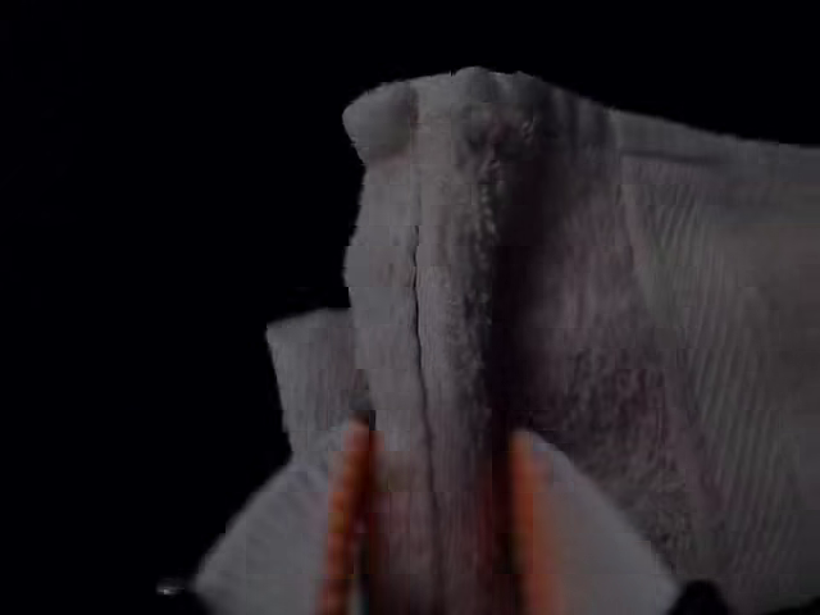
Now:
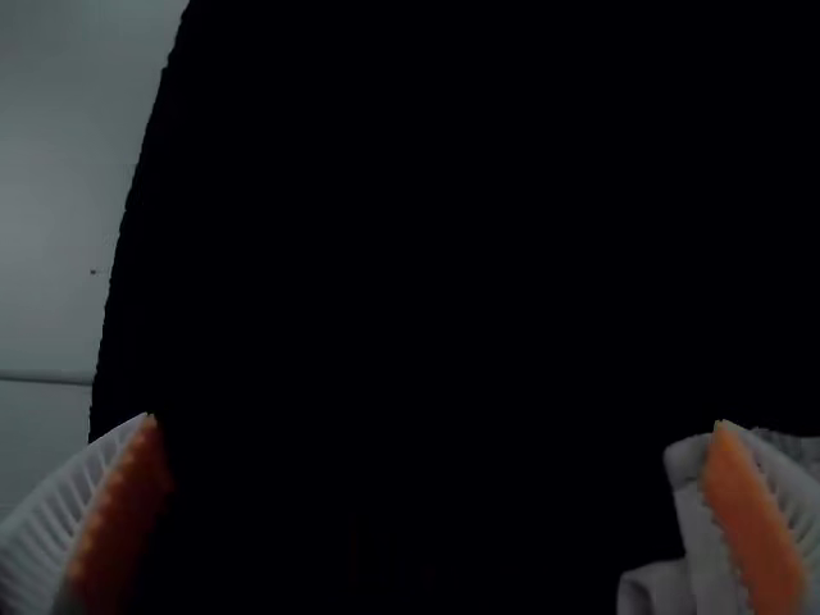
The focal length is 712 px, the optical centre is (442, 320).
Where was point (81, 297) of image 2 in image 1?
out of view
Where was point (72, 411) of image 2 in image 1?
out of view
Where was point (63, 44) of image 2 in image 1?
out of view
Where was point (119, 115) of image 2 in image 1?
out of view
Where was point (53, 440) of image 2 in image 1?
out of view
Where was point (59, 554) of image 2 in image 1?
on the gripper
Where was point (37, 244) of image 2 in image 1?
out of view
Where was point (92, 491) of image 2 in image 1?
on the gripper
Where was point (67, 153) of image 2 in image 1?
out of view
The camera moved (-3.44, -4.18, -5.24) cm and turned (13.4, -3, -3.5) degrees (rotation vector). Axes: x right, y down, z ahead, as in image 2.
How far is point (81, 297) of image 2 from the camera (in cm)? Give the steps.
Same point in image 1: out of view, so can't triangulate
Estimated depth ≈ 21.8 cm
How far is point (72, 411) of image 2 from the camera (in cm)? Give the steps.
Same point in image 1: out of view, so can't triangulate
Estimated depth ≈ 20.1 cm
